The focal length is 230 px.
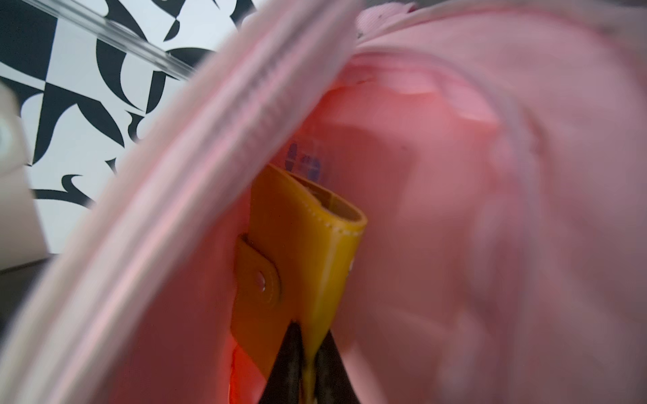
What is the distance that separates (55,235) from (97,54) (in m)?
0.386

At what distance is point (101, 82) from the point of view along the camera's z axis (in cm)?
51.7

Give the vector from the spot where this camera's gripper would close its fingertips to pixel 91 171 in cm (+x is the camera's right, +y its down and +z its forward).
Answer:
(-50.7, -11.9, 42.7)

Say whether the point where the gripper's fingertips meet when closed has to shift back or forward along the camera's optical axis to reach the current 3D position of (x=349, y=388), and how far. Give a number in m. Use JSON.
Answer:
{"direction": "back", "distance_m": 0.033}

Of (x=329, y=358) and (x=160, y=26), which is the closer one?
(x=329, y=358)

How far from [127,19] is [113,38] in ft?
0.207

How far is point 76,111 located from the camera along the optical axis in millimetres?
496

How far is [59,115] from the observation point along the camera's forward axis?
48.0 cm

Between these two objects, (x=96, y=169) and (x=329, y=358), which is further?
(x=96, y=169)

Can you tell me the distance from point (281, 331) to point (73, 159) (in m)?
0.670

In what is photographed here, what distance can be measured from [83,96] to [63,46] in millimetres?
92

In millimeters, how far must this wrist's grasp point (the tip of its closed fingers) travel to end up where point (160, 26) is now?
658

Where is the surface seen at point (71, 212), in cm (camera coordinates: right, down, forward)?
(-53.7, 1.9, 50.6)

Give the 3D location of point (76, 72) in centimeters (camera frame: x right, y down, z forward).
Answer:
(-50.9, -26.4, 48.9)

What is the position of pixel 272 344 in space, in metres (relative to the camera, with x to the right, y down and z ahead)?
(-0.017, 0.057, 0.098)

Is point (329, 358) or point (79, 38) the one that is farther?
point (79, 38)

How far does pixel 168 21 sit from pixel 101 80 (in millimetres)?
208

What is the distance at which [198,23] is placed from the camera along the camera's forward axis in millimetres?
463

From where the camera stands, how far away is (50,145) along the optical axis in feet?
1.553

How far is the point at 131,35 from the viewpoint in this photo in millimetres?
529

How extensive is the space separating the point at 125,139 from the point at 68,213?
194mm

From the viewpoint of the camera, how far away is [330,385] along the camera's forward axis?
0.062m

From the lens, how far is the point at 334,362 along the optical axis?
0.070m

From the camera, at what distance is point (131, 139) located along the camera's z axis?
0.566 m
